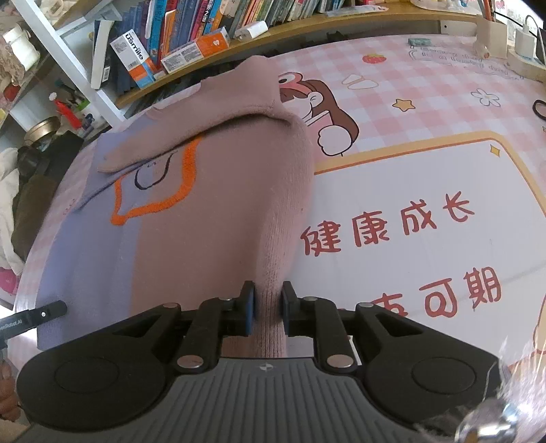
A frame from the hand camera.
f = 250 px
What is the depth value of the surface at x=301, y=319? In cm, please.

9.1 cm

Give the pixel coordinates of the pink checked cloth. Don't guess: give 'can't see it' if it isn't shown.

x=427, y=85

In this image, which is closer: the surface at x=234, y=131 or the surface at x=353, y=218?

the surface at x=353, y=218

